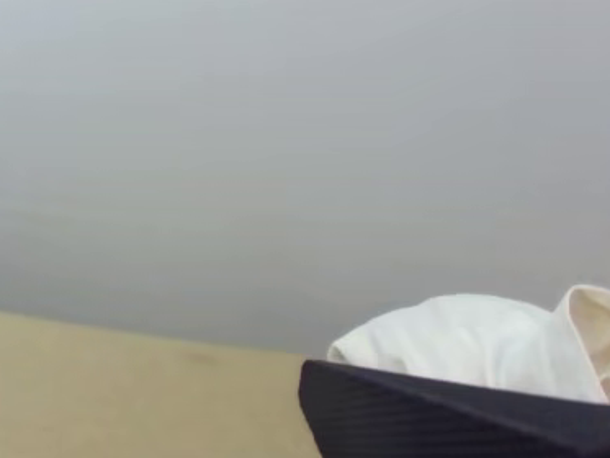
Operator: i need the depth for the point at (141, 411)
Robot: ~39.7 cm
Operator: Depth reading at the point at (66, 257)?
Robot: ~65.5 cm
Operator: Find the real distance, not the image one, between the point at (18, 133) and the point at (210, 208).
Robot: ~26.0 cm
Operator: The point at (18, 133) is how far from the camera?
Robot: ~62.7 cm
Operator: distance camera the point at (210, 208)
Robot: ~65.8 cm
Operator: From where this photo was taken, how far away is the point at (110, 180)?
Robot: ~64.5 cm
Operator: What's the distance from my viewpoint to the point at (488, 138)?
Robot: ~66.7 cm
